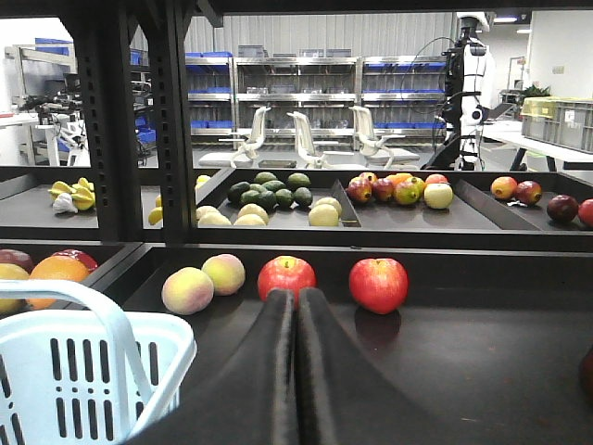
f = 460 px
* **depth at the spot at x=479, y=265 (mm):** 835
* **measured distance the spot at x=523, y=327 to the spot at x=479, y=265 (mm):** 150
* **which nearer the spot at x=284, y=218 vs the spot at x=271, y=431:** spot at x=271, y=431
* **closer one (the spot at x=523, y=327, the spot at x=516, y=198):** spot at x=523, y=327
